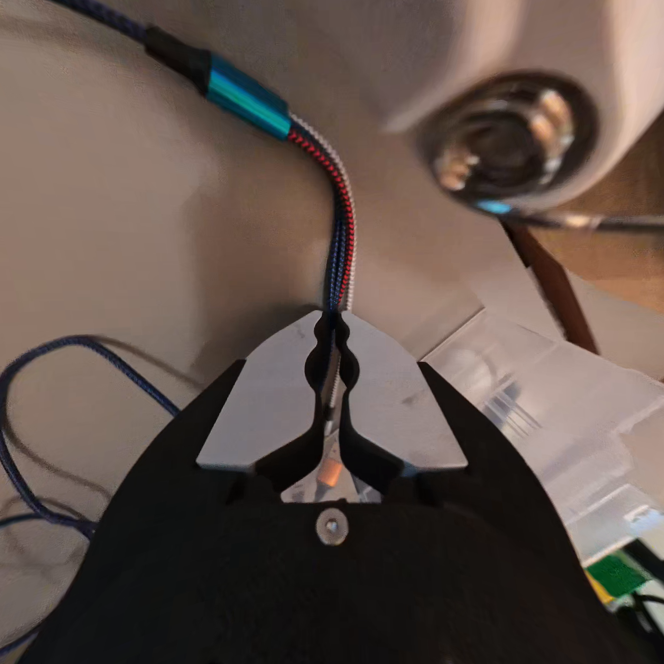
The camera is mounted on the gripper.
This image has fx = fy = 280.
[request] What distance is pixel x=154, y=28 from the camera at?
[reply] Estimated at 8 centimetres.
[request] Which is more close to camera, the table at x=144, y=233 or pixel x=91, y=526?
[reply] The table at x=144, y=233, I think.
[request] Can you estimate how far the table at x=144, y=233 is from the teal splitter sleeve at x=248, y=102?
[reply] My estimate is 6 centimetres.
